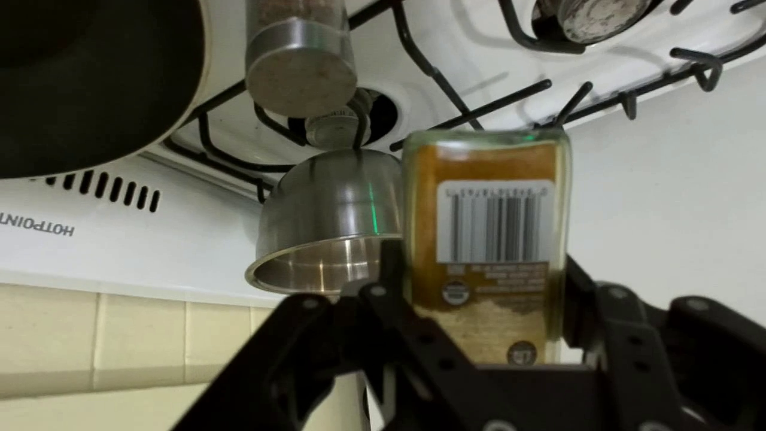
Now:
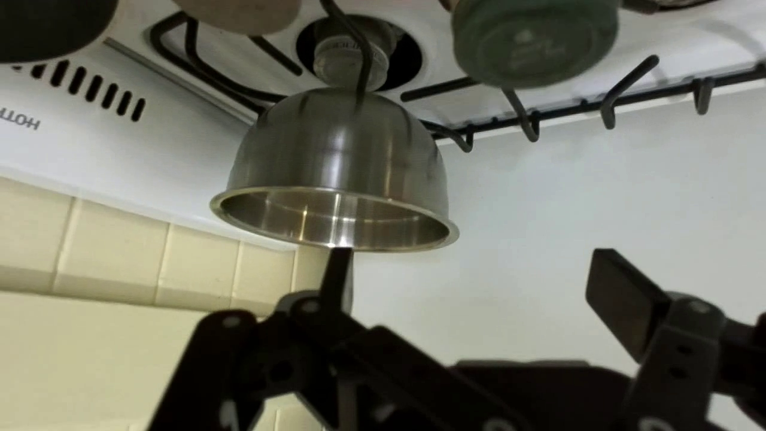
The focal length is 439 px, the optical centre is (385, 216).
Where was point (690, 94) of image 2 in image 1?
[620, 105]
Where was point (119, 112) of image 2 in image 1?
[139, 206]
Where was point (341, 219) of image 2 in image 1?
[354, 264]
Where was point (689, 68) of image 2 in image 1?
[614, 85]
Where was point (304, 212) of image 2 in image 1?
[320, 265]
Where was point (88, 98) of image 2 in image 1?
[112, 199]
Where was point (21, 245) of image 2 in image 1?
[60, 348]
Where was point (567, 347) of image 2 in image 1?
hidden
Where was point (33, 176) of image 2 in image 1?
[70, 279]
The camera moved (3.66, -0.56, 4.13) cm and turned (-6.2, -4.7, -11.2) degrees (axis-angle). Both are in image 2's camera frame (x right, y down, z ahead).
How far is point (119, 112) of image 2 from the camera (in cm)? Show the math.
Match in image 1: (139, 206)
Lens distortion: small
Without the rotation = (139, 206) rotated by (6.2, 4.7, 11.2) degrees = (192, 117)
Disparity in x = 192 - 119 = 73 px
Pixels from centre = 192 - 385 = -193 px
Depth = (focal length * move right - pixels from centre * move ahead) / disparity = (439 * 3.66 - (-193) * 4.13) / 73 = (1606.74 - (-797.09)) / 73 = 2403.83 / 73 = 32.9 cm
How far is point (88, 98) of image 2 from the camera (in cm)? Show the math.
Match in image 1: (112, 199)
Lens distortion: small
Without the rotation = (112, 199) rotated by (6.2, 4.7, 11.2) degrees = (168, 105)
Disparity in x = 168 - 88 = 80 px
Pixels from centre = 168 - 385 = -217 px
Depth = (focal length * move right - pixels from centre * move ahead) / disparity = (439 * 3.66 - (-217) * 4.13) / 80 = (1606.74 - (-896.21)) / 80 = 2502.95 / 80 = 31.3 cm
